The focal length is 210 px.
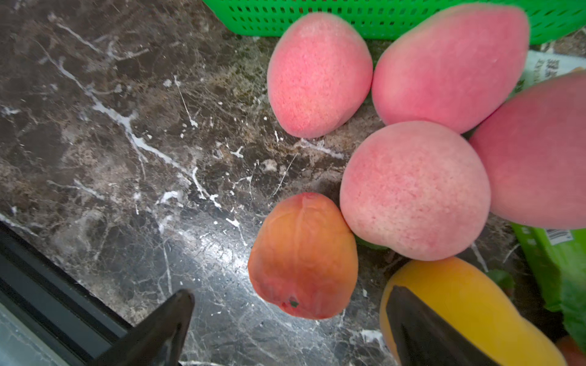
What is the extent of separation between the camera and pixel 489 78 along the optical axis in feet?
0.349

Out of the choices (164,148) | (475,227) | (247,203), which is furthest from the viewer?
(164,148)

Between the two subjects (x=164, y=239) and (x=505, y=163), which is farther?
(x=164, y=239)

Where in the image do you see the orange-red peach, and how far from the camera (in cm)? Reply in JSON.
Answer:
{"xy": [302, 256], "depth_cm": 11.2}

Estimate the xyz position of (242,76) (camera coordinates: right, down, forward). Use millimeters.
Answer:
(-51, -100, 210)

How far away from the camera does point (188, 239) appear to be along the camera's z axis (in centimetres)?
20.0

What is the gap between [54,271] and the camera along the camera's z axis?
0.222 m

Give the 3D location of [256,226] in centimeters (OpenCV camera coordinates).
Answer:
(-3.3, 3.9, 19.1)

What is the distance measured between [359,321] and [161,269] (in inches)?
7.43

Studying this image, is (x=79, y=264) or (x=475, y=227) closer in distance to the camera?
(x=475, y=227)

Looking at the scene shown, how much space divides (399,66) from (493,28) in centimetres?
4.2

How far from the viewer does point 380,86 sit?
5.43 inches

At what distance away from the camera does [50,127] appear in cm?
24.4

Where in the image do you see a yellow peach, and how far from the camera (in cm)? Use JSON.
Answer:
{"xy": [475, 294], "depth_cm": 10.3}

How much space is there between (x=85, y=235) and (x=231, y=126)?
19.4 cm

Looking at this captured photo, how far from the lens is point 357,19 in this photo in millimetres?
155

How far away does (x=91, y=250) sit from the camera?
8.54 inches

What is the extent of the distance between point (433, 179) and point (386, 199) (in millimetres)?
22

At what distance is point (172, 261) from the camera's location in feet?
0.658
